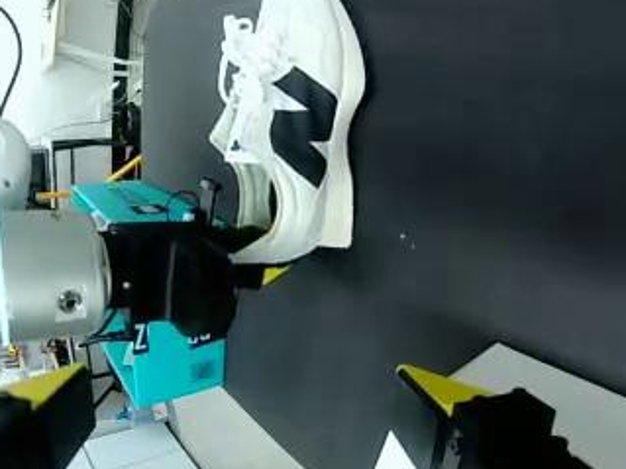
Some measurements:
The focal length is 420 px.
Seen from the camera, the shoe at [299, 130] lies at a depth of 35.2 centimetres.
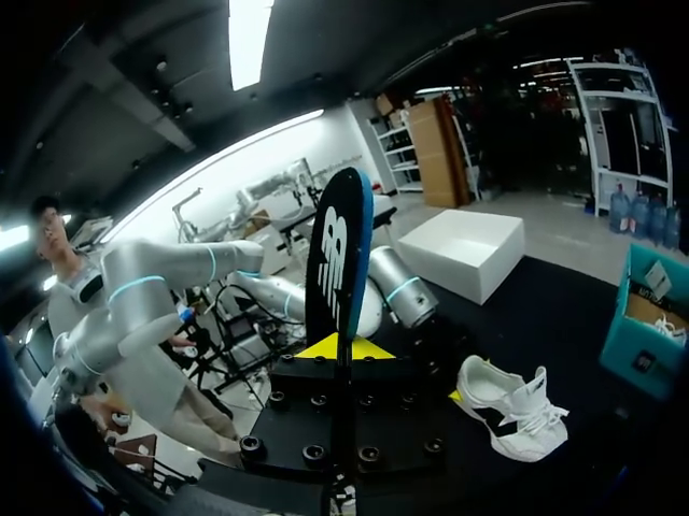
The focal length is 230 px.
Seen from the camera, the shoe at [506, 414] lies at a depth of 23.3 centimetres.
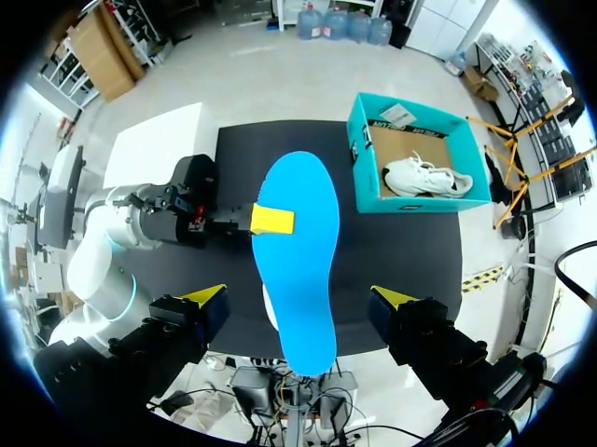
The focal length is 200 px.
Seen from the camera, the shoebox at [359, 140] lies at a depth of 44.5 centimetres.
